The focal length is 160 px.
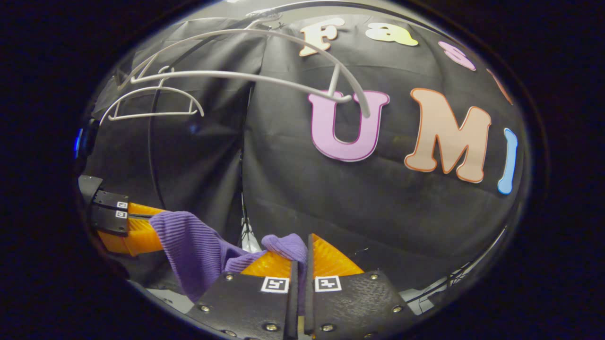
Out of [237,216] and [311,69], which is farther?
[237,216]

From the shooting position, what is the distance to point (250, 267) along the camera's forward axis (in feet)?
0.260

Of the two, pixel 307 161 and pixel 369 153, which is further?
pixel 307 161

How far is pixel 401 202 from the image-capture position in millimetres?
433

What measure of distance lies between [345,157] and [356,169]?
0.061 m

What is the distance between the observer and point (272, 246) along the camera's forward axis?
0.334 feet

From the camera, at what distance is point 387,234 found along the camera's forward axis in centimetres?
47.2

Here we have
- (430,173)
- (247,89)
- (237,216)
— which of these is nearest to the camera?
(430,173)

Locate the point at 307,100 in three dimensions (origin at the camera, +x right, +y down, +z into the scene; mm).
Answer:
(16, -331, 538)

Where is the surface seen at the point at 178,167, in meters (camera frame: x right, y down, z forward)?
(-0.546, -0.029, 0.487)

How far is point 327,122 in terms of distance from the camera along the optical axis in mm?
529

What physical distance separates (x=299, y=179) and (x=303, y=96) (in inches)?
15.61

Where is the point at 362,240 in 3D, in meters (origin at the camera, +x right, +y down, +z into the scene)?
(0.239, 0.310, 0.528)

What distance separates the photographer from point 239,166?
76.2 centimetres

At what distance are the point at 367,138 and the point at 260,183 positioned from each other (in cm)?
54.7

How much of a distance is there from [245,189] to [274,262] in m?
0.788

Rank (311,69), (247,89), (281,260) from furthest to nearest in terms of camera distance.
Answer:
(247,89)
(311,69)
(281,260)

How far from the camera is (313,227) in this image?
633mm

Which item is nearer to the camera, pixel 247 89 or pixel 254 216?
pixel 247 89

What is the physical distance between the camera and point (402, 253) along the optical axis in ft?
1.442

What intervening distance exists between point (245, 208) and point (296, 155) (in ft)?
1.727

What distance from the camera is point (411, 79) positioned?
12.25 inches

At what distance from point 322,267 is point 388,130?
48.4cm
